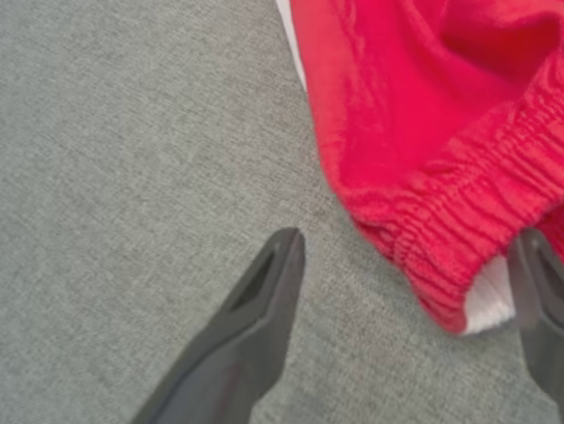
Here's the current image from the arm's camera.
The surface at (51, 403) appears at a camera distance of 0.15 meters.
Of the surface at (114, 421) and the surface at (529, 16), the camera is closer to the surface at (529, 16).
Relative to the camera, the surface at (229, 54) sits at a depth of 0.18 meters.
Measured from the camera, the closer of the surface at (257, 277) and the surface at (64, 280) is the surface at (257, 277).
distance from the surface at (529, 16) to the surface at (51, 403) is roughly 0.16 meters
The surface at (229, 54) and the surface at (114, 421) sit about 0.12 meters from each other.
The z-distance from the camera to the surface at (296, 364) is 0.13 meters.
